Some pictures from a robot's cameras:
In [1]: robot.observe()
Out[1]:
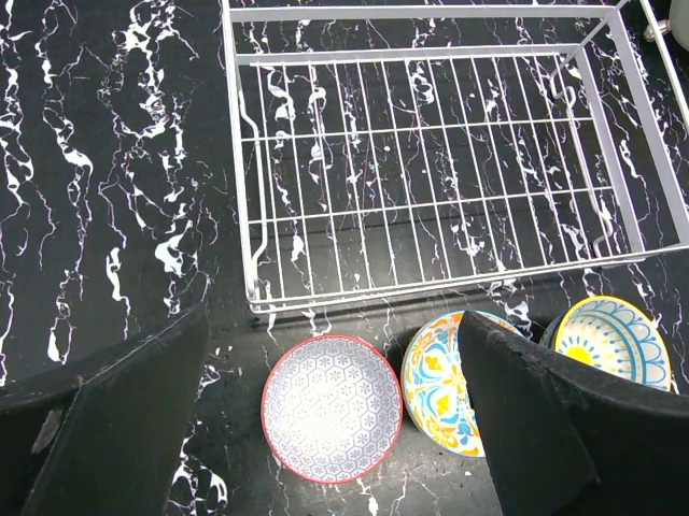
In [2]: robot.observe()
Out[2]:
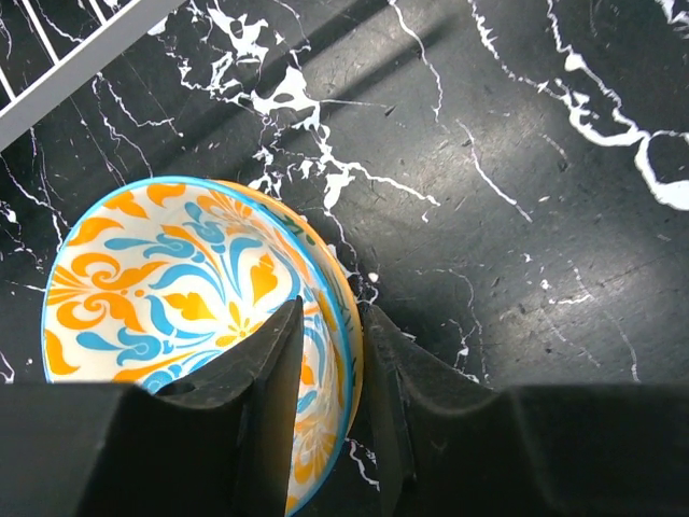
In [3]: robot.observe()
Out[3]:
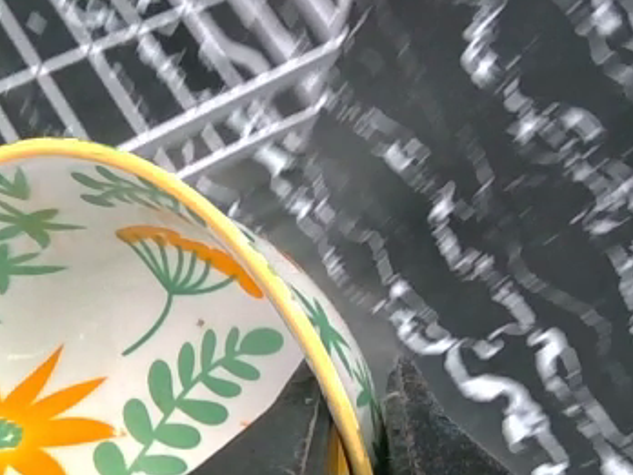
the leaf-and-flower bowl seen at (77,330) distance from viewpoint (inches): 7
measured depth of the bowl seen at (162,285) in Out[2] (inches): 7
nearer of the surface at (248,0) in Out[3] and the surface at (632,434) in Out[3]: surface at (632,434) in Out[3]
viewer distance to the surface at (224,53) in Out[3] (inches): 16
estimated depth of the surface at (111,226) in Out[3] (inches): 6
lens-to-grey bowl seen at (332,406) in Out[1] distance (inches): 15
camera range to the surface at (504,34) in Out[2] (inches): 7
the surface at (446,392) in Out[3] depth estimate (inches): 14
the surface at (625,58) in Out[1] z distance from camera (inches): 17
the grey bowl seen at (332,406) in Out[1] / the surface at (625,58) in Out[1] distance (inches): 18
